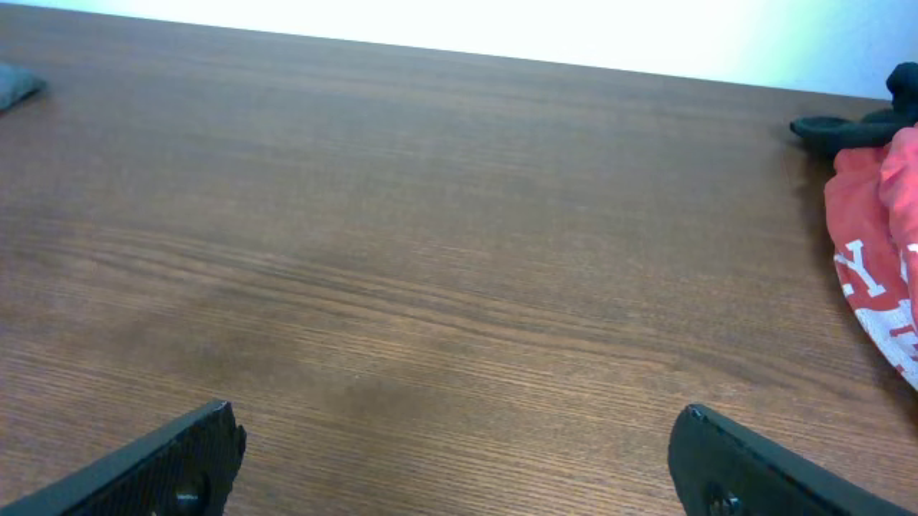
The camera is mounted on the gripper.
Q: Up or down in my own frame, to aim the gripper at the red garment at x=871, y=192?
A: down
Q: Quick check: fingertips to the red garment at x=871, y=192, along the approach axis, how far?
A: 25.2 cm
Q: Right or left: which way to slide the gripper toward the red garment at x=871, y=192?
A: right
